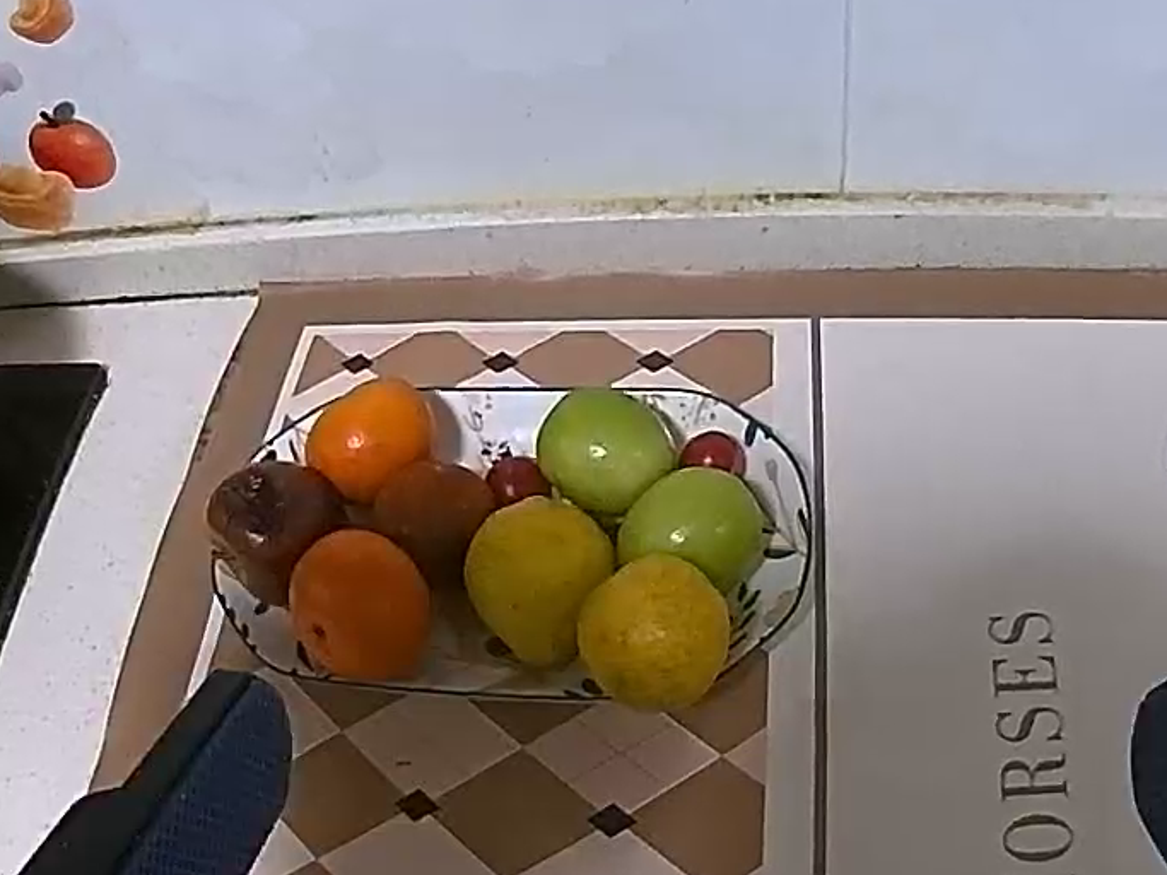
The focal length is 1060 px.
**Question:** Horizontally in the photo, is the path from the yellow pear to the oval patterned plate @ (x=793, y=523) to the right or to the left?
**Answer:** right

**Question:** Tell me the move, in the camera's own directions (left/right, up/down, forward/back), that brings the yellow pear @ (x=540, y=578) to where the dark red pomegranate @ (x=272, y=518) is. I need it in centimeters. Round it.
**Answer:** 12 to the left, 2 up, 1 forward

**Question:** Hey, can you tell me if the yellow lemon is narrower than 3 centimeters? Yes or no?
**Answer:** No.

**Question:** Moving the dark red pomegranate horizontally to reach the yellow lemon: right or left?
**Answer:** right

